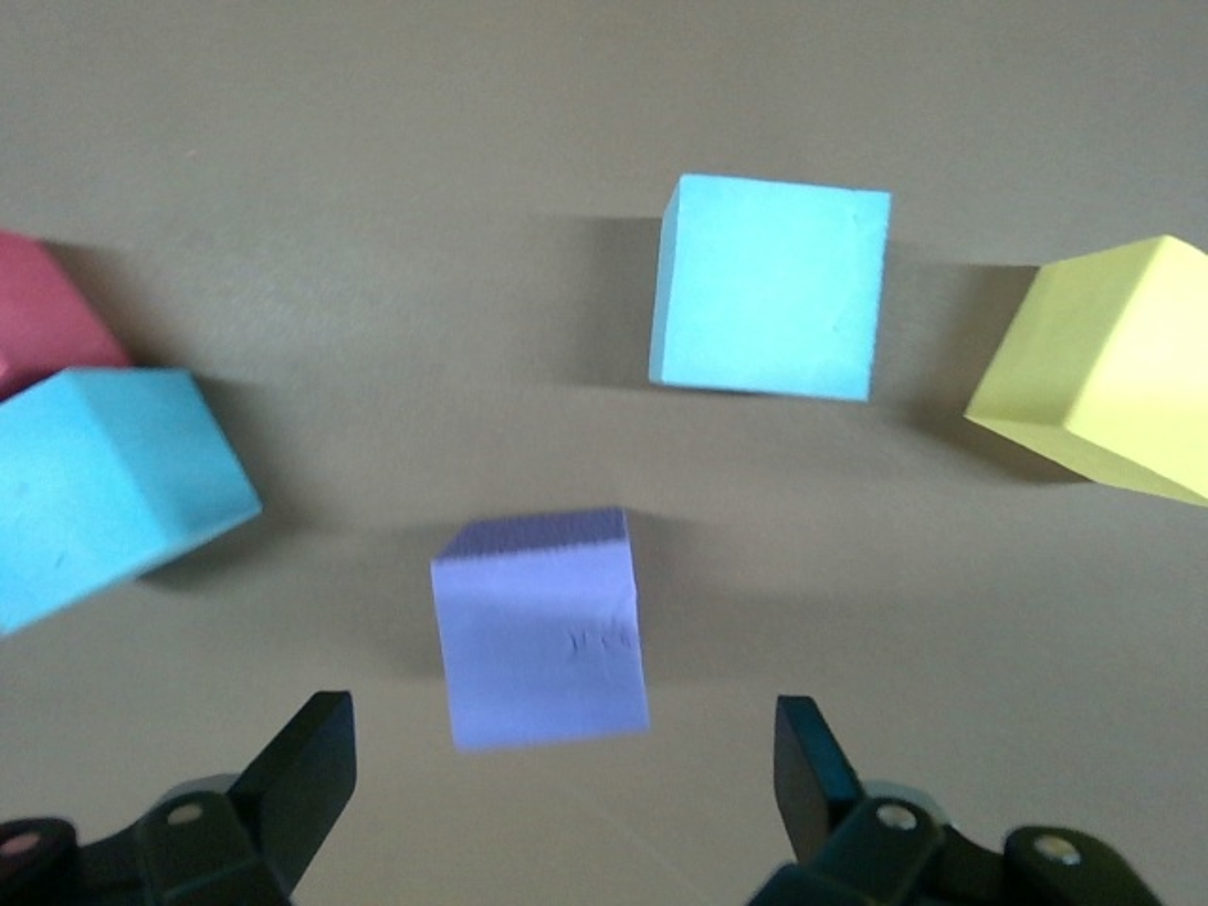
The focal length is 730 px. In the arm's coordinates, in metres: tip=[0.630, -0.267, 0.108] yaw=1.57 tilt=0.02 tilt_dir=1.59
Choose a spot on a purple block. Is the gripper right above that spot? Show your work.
Purple block: at (542, 629)
Spot straight below the gripper: (571, 653)
Offset right in the picture ~ -0.009 m
Offset up in the picture ~ 0.007 m
Picture right, in the arm's axes = (cos(yaw), sin(yaw)) = (cos(1.57), sin(1.57)) = (0.001, 1.000)
Picture up, in the arm's axes = (-sin(yaw), cos(yaw)) = (-1.000, 0.001)
Move = offset right * picture right + offset up * picture up = -0.009 * (0.001, 1.000) + 0.007 * (-1.000, 0.001) = (-0.007, -0.009) m
Target = tip + move = (0.630, -0.267) + (-0.007, -0.009) = (0.623, -0.276) m
Distance to move = sqrt((-0.007)**2 + (-0.009)**2) = 0.011 m
Lined up (within 0.02 m)? 0.011 < 0.02, so yes
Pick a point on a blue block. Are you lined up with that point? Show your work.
Blue block: at (95, 491)
Spot straight below the gripper: (571, 653)
Offset right in the picture ~ -0.140 m
Offset up in the picture ~ 0.051 m
Picture right, in the arm's axes = (cos(yaw), sin(yaw)) = (cos(1.57), sin(1.57)) = (0.001, 1.000)
Picture up, in the arm's axes = (-sin(yaw), cos(yaw)) = (-1.000, 0.001)
Move = offset right * picture right + offset up * picture up = -0.140 * (0.001, 1.000) + 0.051 * (-1.000, 0.001) = (-0.051, -0.140) m
Target = tip + move = (0.630, -0.267) + (-0.051, -0.140) = (0.579, -0.407) m
Distance to move = sqrt((-0.051)**2 + (-0.140)**2) = 0.149 m
Lined up (within 0.02 m)? 0.149 >= 0.02, so no
